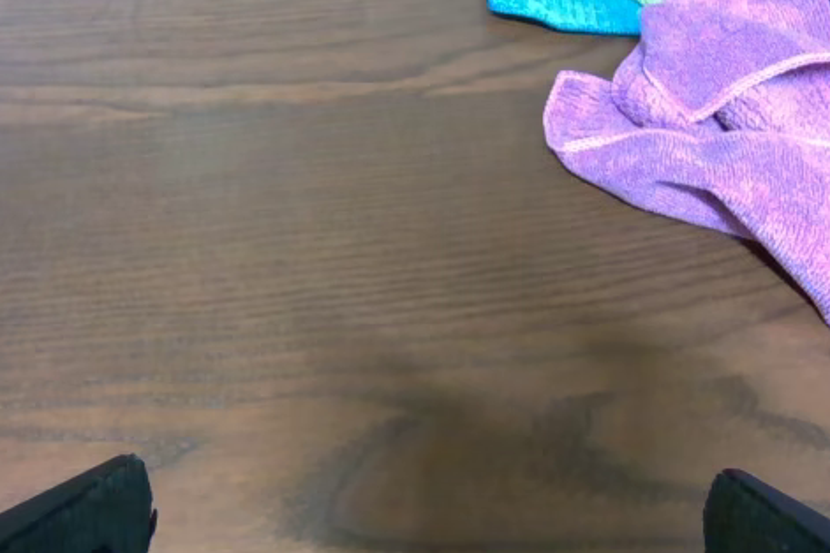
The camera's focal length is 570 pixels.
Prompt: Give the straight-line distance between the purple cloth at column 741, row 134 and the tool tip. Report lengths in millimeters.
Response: approx 226 millimeters

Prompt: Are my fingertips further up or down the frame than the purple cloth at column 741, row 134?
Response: down

